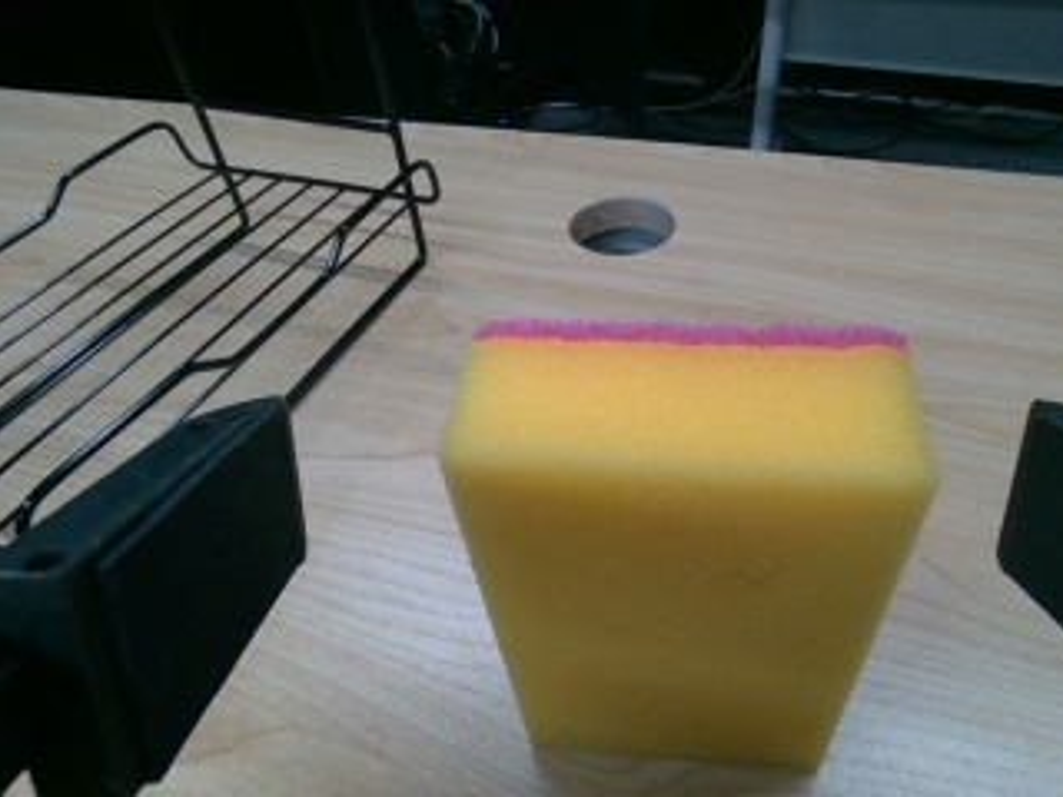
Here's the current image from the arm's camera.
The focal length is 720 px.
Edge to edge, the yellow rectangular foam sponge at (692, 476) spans 0.07 meters.
